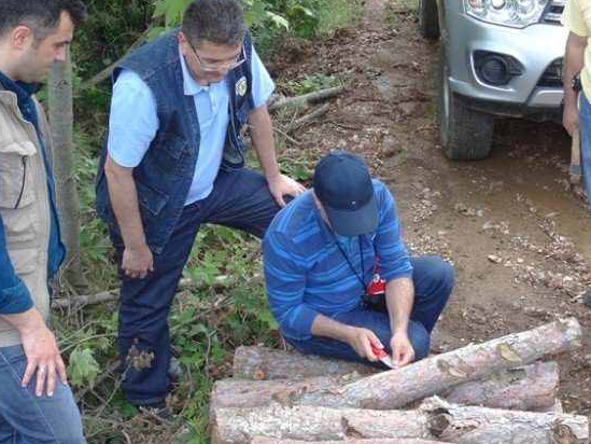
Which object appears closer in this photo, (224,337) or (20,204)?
(20,204)

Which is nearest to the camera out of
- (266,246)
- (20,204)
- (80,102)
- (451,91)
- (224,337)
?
(20,204)

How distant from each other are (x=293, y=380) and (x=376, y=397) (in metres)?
0.36

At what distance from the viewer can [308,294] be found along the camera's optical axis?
3632 mm

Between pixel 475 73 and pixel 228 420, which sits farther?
pixel 475 73

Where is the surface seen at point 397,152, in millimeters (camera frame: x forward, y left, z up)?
(6242, -736, 500)

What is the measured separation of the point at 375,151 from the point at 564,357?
242cm

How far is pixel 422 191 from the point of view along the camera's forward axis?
19.1 ft

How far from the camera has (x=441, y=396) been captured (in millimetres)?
3247

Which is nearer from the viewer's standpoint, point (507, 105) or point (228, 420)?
point (228, 420)

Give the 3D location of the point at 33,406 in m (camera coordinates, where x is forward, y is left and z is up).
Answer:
(2.87, 0.83, -0.59)

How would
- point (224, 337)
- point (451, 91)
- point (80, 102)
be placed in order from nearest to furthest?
point (224, 337), point (451, 91), point (80, 102)

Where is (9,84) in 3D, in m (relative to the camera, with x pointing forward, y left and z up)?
(2.74, 0.86, 0.42)

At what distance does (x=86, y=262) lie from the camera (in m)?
5.28

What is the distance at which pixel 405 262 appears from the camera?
3684 mm

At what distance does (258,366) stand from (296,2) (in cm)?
499

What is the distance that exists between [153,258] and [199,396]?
2.27 feet

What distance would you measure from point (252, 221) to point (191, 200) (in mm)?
377

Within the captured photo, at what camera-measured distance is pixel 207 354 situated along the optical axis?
4.49 m

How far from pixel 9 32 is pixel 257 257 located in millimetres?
2794

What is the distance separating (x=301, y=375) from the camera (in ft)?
11.7

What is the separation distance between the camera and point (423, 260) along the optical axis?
3921 millimetres

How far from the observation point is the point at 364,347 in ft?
11.1
